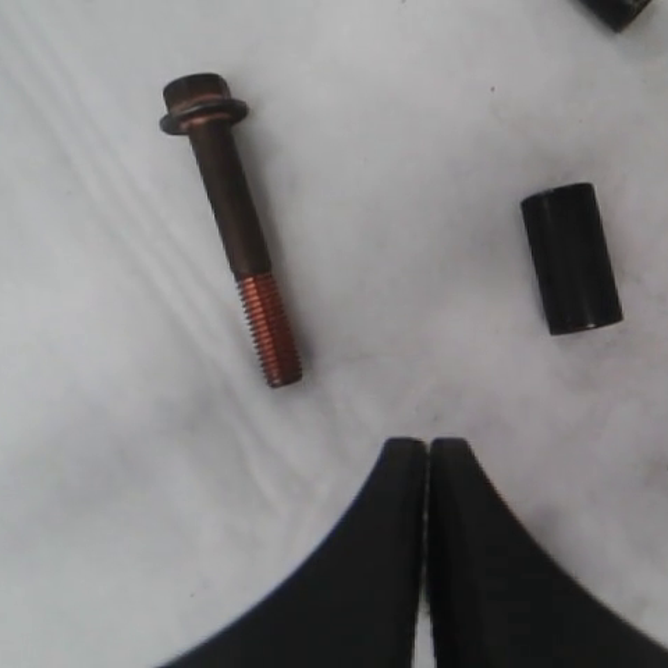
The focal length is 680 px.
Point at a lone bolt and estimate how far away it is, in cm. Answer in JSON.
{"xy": [234, 230], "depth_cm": 16.1}
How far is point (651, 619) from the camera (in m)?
0.172
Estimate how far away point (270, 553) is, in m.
0.169
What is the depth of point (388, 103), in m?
0.174
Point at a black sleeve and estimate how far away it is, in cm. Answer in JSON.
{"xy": [572, 259], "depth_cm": 16.1}
